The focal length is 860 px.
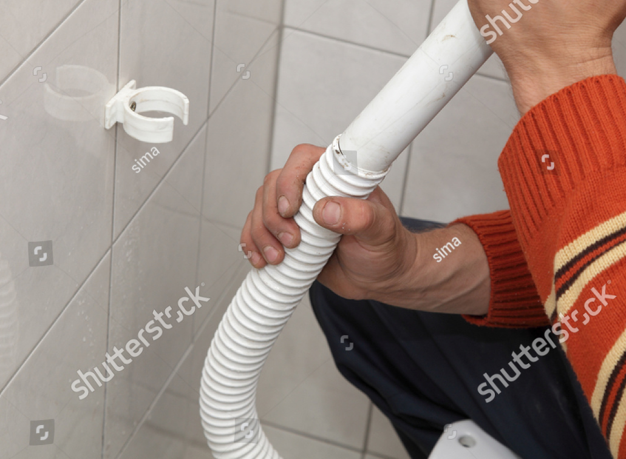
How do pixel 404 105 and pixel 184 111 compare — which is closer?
pixel 404 105

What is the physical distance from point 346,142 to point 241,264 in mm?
658

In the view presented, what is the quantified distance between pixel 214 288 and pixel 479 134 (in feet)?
1.45

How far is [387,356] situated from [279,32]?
529mm

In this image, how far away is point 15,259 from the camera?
2.24ft

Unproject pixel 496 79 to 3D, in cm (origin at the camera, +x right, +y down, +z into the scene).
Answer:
(26, -21, 119)

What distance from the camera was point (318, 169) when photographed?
0.72 metres

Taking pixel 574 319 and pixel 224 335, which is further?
pixel 224 335

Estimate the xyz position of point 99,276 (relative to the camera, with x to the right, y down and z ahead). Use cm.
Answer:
(-21, 5, 85)

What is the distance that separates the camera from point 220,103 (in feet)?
3.52

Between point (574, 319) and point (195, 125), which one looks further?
point (195, 125)

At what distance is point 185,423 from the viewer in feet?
4.05

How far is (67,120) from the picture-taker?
70 centimetres

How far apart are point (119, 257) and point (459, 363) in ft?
1.23

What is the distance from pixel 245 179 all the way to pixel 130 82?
1.57 ft

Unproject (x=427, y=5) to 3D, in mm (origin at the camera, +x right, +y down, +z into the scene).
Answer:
(158, -309, 1163)

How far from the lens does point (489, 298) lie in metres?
0.87

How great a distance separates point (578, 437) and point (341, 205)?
370 millimetres

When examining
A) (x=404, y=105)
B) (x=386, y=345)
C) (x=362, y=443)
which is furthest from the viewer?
(x=362, y=443)

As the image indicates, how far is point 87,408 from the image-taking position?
0.90 metres

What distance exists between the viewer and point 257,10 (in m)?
1.12

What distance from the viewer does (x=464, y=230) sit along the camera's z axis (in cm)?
89

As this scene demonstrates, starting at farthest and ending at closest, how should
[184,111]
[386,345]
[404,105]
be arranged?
[386,345], [184,111], [404,105]
